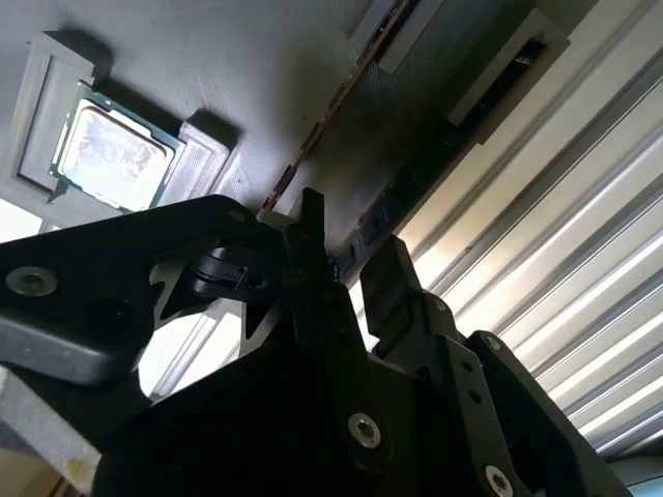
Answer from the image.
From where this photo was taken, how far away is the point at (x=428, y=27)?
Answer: ~13 cm
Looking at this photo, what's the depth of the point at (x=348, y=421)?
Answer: ~6 cm
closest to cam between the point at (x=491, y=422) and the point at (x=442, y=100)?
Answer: The point at (x=491, y=422)
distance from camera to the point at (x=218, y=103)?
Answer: ~14 cm
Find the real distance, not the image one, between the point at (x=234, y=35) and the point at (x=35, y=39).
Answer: ~6 cm
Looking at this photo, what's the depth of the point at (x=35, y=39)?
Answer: ~12 cm
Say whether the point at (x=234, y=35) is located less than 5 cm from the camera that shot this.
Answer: No
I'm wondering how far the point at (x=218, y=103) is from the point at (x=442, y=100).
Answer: ~8 cm
